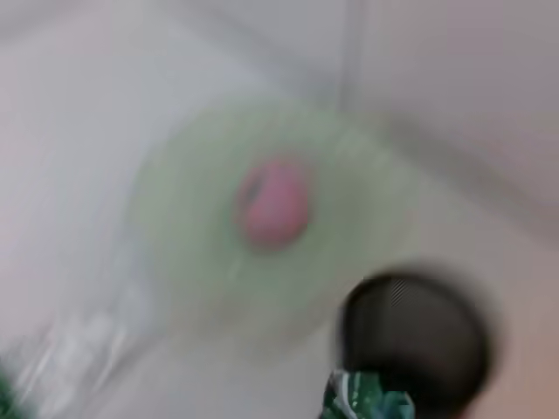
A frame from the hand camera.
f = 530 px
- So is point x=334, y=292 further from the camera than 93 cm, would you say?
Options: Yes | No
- No
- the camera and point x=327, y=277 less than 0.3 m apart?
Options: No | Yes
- No
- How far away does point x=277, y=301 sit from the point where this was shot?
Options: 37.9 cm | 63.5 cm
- 37.9 cm
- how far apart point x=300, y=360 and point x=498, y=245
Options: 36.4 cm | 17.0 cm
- 17.0 cm
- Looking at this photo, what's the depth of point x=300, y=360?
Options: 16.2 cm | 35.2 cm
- 35.2 cm
